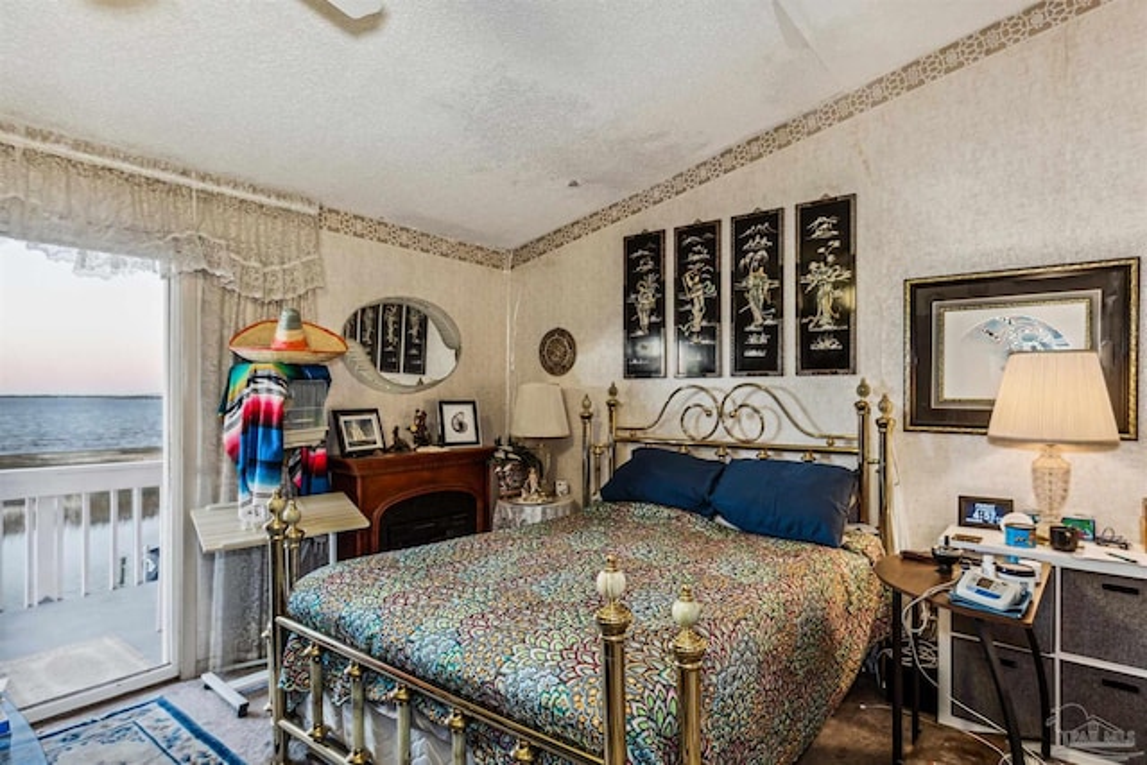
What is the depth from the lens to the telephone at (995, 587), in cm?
196.5
